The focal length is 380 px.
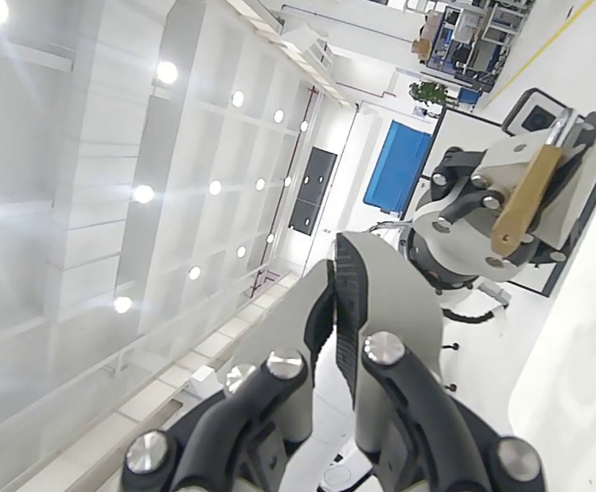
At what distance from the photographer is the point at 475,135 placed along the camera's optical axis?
165.5 centimetres

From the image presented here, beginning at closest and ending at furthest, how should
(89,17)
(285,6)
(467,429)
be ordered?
(467,429)
(89,17)
(285,6)

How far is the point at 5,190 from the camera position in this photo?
3178 millimetres

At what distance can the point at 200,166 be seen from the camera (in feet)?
16.247

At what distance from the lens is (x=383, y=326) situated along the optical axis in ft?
0.302

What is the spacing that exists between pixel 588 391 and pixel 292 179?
6.442 m

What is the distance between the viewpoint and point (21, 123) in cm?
314.4

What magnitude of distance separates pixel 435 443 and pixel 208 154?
17.122 feet

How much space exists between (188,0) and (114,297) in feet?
10.999

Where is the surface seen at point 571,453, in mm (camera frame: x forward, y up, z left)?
(330, -194, -258)

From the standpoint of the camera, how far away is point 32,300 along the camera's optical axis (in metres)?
3.604

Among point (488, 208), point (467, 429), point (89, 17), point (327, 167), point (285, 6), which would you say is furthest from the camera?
point (327, 167)

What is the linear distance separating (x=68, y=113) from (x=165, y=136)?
1061 mm

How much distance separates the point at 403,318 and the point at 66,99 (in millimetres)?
4120

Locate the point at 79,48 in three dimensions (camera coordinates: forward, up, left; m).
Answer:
(3.363, 1.742, 1.904)

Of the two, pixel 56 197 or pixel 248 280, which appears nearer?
pixel 56 197

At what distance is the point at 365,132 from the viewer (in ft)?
20.755

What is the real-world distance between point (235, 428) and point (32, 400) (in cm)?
484.3

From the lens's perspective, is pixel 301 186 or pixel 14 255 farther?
pixel 301 186

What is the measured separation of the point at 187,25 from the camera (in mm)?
4185

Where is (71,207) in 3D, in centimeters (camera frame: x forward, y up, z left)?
(361.8, 38.0, 211.3)

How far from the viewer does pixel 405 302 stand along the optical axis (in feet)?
0.315

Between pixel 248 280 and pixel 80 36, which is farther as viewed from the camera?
pixel 248 280
